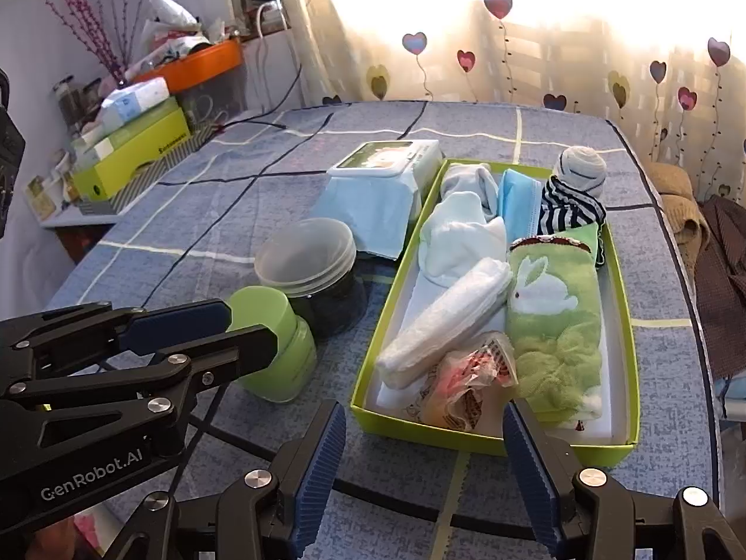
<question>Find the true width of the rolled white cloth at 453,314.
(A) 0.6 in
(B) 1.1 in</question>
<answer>B</answer>
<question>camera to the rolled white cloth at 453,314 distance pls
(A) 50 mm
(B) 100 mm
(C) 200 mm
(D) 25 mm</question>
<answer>C</answer>
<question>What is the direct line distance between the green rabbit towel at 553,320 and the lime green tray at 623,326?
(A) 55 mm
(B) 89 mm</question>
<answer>A</answer>
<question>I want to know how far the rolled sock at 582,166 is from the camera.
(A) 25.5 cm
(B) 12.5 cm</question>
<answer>A</answer>
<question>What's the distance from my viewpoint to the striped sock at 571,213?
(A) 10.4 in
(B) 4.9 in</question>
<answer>A</answer>
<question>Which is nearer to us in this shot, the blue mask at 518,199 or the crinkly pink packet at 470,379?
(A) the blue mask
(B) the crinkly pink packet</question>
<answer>B</answer>
